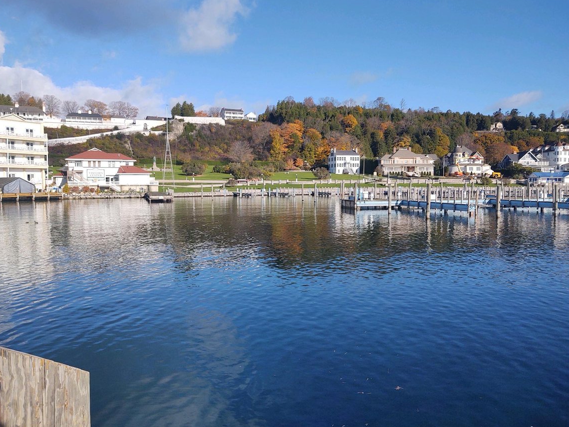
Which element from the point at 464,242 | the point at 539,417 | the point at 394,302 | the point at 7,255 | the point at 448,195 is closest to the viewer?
the point at 539,417

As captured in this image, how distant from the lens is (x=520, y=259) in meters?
27.4

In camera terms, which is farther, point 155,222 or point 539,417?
point 155,222

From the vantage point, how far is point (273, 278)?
22.6 meters

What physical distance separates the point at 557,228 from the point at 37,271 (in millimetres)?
44840

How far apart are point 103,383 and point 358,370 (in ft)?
24.2

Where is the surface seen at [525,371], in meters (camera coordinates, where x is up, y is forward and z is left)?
(-4.67, 12.43, -7.11)

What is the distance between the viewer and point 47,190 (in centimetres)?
7341

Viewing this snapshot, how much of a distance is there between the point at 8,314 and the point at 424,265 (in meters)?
21.8

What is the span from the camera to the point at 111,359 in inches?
516

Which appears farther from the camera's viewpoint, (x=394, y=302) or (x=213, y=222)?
(x=213, y=222)

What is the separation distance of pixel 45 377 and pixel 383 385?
8615 millimetres

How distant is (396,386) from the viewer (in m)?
11.6

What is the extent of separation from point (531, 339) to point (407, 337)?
14.1ft

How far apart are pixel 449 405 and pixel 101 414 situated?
346 inches

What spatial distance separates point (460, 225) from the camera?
148 ft

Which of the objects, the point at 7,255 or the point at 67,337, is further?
the point at 7,255

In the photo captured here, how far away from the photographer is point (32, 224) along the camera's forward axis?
4103cm

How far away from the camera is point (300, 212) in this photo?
5747cm

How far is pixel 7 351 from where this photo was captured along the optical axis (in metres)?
6.69

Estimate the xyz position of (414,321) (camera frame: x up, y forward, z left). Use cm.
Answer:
(-421, 1636, -505)

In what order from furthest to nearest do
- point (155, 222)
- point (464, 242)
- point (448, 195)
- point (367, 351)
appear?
point (448, 195) → point (155, 222) → point (464, 242) → point (367, 351)

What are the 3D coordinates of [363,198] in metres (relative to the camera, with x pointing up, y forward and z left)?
(2.34, 65.40, -12.31)
